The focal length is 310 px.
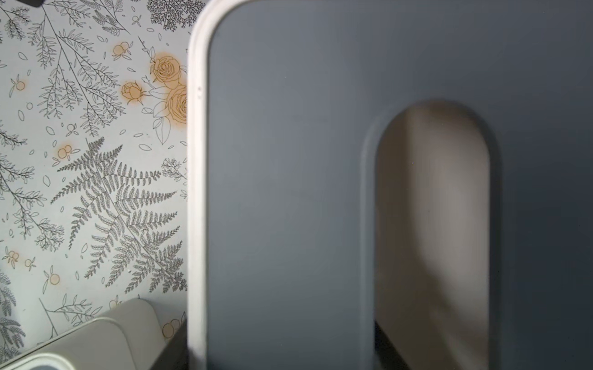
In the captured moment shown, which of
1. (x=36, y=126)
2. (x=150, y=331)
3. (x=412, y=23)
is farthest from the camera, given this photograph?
(x=36, y=126)

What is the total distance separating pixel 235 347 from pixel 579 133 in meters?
0.101

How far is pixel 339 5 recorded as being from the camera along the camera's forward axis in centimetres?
7.7

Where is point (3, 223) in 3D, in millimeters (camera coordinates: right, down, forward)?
(-266, 33, 261)

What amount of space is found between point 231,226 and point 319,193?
0.024 metres

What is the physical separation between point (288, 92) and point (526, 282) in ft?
0.245

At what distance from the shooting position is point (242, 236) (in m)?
0.080

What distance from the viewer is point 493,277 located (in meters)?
0.085

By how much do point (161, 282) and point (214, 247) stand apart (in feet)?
0.756

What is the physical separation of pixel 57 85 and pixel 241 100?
1.016 ft

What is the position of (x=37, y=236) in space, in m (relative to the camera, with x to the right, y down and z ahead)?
(-0.236, 0.043, 0.264)

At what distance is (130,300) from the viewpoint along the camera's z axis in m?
0.265

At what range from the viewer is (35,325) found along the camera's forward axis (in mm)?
257

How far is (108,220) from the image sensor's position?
27.3 centimetres

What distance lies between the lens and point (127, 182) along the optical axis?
0.279 meters

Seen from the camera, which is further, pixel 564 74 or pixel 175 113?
pixel 175 113

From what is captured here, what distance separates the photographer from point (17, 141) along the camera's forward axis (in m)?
0.269

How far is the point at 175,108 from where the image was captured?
292 mm

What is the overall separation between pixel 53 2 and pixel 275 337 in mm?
386

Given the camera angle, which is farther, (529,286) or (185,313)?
(185,313)

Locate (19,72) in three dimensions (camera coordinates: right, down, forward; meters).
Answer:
(-0.275, -0.104, 0.275)

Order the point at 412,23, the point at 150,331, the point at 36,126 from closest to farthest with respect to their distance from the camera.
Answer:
the point at 412,23
the point at 150,331
the point at 36,126
